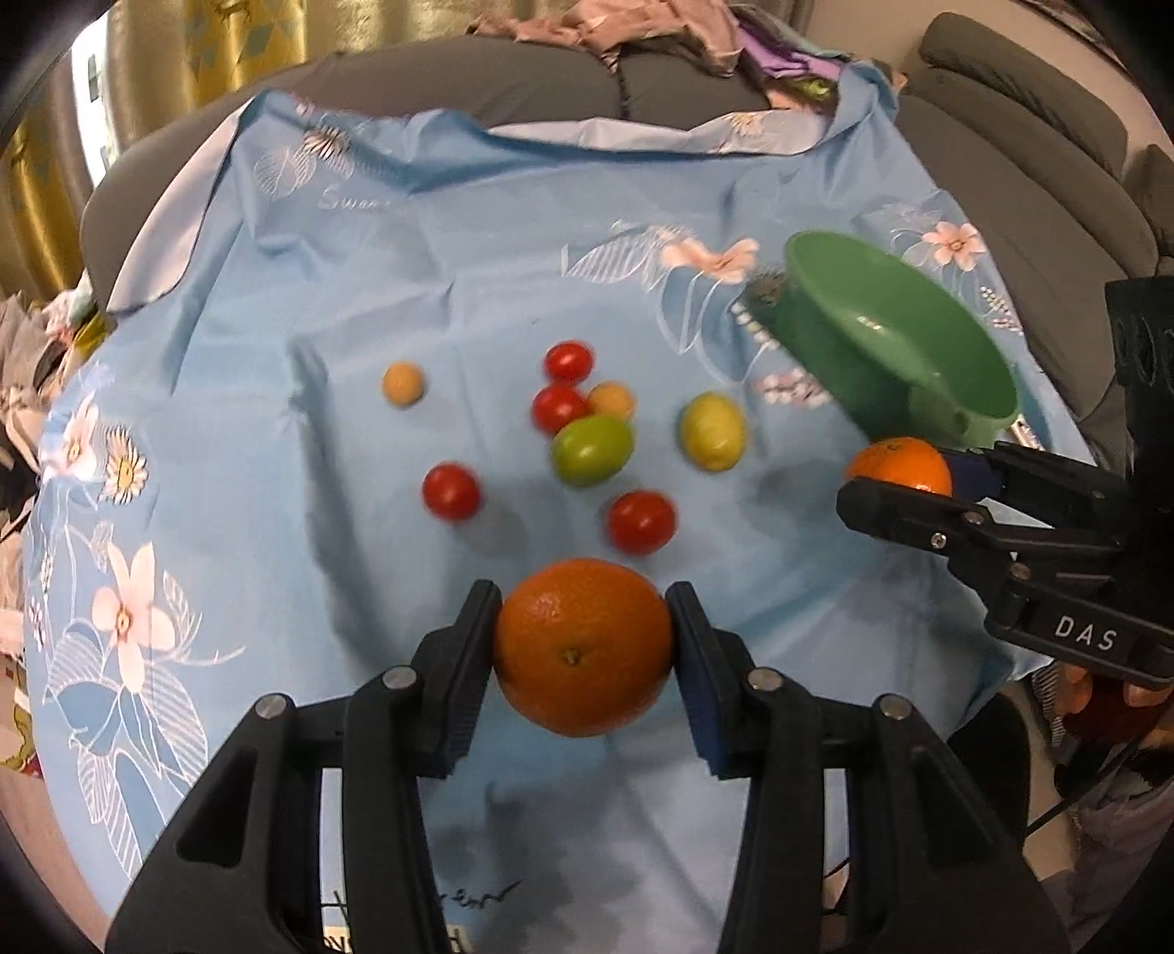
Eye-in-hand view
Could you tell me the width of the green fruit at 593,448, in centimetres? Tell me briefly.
Something like 4.2 cm.

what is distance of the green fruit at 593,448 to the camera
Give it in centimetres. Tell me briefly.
It's roughly 21.0 cm from the lens.

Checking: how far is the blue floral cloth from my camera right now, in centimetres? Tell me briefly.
18.2 cm, roughly.

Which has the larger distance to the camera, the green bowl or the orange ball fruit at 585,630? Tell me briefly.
The green bowl sits farther back.

